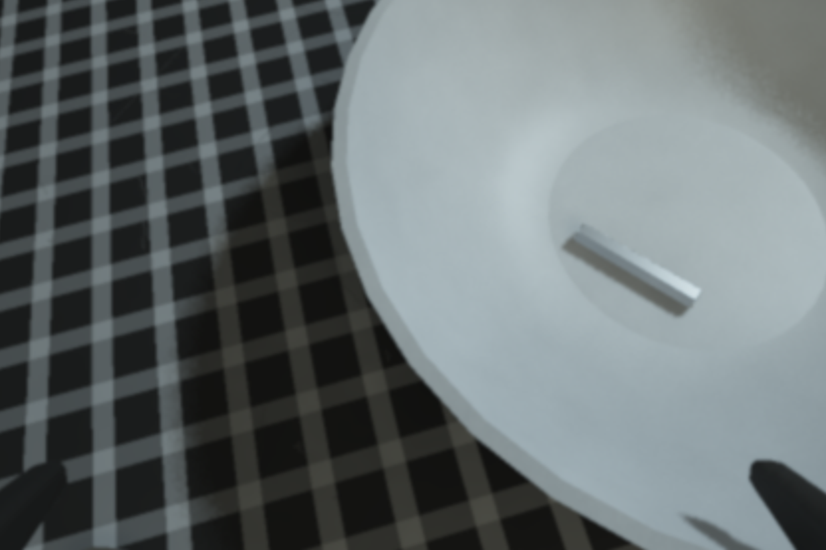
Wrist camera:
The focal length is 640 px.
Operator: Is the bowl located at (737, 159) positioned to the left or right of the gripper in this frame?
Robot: right
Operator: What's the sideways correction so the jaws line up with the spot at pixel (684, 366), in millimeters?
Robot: right by 64mm
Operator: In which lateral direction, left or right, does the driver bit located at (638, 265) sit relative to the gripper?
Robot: right
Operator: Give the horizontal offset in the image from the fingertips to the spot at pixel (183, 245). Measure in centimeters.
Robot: left by 6.3cm
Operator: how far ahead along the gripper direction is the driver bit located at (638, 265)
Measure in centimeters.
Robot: roughly 6.3cm
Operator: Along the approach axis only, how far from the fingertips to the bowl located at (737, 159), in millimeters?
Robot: roughly 87mm
